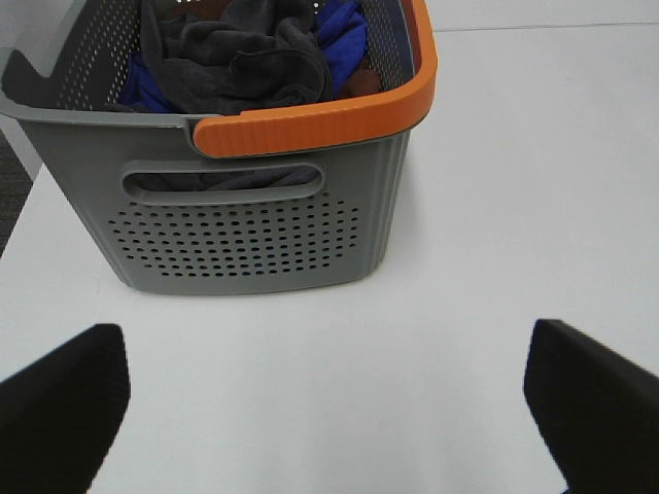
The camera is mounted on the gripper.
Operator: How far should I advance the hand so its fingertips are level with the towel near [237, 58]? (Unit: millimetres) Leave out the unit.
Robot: 399
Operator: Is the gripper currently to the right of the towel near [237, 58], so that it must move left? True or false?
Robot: true
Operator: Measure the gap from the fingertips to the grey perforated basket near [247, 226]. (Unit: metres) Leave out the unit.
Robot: 0.232
